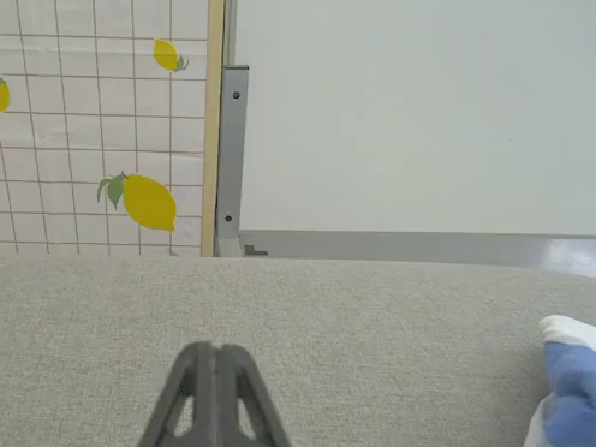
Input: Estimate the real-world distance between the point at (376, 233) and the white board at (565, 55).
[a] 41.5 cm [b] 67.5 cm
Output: a
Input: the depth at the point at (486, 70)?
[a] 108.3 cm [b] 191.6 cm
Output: a
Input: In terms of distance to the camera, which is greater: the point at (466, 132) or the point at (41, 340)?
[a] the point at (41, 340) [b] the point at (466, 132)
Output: b
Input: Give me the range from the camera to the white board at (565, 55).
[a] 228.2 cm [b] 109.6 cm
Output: b
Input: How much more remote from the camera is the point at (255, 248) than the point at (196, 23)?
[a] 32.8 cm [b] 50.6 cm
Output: a
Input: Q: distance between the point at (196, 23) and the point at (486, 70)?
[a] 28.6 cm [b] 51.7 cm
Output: b
